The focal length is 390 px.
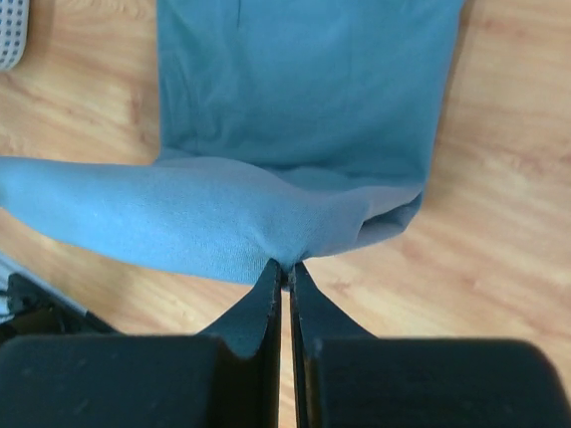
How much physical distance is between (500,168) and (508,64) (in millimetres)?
74

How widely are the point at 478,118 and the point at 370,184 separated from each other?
0.09m

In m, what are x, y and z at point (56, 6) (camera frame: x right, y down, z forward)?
(-0.257, -0.233, 0.429)

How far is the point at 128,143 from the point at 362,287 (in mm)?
295

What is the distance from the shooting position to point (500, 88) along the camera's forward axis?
0.27 meters

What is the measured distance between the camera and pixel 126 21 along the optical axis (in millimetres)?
394

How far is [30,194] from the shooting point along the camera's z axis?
230mm

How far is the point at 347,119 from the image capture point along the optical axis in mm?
315

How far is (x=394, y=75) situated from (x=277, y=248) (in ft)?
0.69

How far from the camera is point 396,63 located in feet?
0.96

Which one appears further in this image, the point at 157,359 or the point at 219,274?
the point at 219,274

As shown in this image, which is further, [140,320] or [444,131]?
[140,320]

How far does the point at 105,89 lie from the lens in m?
0.43

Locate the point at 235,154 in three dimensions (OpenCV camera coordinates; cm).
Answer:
(-4.7, -5.6, 36.4)

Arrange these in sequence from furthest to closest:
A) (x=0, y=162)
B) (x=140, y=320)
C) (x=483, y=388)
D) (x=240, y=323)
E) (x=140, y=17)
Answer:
(x=140, y=320) > (x=140, y=17) > (x=0, y=162) > (x=240, y=323) > (x=483, y=388)

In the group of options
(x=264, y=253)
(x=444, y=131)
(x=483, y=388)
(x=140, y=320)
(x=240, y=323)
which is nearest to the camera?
(x=483, y=388)

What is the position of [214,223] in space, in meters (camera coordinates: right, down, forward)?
(-0.029, 0.004, 0.161)

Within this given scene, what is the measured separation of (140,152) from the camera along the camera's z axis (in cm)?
42.4

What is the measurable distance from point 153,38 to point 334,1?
0.19 metres

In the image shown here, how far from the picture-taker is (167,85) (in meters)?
0.39

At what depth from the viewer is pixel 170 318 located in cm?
46.0

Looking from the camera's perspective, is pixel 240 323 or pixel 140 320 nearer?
pixel 240 323

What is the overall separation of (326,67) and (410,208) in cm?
13.4
